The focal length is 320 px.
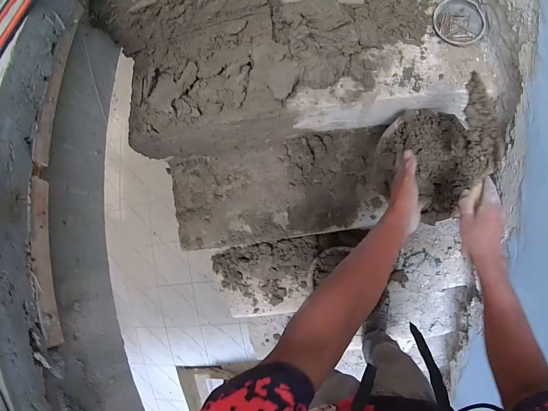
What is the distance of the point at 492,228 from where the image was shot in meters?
0.377

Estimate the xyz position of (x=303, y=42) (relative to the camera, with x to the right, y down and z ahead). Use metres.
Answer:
(0.044, -0.334, 0.589)

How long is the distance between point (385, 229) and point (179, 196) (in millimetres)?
685

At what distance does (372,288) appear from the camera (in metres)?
0.387

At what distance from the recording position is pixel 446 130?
57.9cm

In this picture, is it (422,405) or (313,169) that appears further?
(313,169)

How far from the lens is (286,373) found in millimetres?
264

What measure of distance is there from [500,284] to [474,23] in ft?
1.924

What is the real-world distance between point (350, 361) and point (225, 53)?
137.7 centimetres

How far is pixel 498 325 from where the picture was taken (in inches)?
13.00

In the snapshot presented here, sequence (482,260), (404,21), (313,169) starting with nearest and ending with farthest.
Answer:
1. (482,260)
2. (404,21)
3. (313,169)

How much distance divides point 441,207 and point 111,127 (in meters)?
3.921

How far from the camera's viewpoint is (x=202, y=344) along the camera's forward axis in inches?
132.00

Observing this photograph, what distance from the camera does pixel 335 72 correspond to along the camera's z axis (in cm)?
60.1

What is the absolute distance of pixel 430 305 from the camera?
1.152 metres

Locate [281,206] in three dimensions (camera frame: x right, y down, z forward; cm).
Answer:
(2.1, 0.1, 86.7)

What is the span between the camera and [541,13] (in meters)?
0.312

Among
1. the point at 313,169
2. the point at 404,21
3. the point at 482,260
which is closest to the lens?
the point at 482,260

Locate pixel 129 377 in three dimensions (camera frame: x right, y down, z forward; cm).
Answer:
(-32.8, 34.7, 54.2)

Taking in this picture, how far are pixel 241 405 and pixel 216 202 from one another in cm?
70.6

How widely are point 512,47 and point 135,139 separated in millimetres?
881
